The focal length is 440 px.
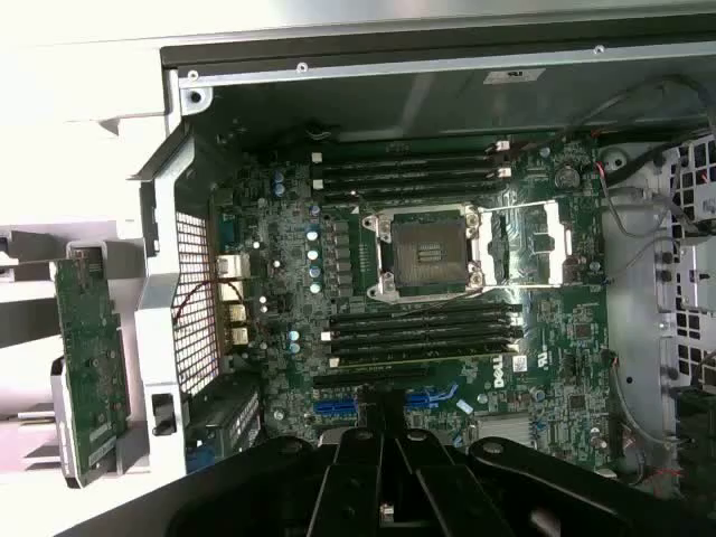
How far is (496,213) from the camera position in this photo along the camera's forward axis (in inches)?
13.59

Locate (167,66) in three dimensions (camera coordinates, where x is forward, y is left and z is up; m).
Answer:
(0.198, 0.086, 0.094)

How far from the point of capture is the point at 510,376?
1.166 feet

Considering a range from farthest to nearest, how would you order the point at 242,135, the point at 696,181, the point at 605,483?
1. the point at 696,181
2. the point at 242,135
3. the point at 605,483

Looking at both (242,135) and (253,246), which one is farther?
(253,246)

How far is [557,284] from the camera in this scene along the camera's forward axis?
307 mm

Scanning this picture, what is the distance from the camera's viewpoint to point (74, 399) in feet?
0.952

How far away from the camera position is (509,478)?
93mm

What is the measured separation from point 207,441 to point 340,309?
0.145m

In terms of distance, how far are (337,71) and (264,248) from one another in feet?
0.579

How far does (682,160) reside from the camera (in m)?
0.348

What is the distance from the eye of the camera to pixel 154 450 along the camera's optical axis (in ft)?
0.663

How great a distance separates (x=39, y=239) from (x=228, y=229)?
15.4cm

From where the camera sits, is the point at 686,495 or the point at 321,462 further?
the point at 686,495

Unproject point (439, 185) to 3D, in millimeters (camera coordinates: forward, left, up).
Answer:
(348, -65, 70)

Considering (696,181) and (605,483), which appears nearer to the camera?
(605,483)

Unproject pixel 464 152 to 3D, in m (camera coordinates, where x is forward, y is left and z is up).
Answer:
(0.348, -0.085, 0.096)

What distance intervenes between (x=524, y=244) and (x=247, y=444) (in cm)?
25.7

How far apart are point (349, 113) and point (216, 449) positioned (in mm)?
219

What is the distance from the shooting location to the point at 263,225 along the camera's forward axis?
1.143ft

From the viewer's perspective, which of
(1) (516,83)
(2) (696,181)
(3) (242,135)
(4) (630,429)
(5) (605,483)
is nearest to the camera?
(5) (605,483)

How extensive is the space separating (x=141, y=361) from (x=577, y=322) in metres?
0.318

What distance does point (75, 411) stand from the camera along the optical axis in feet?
0.954
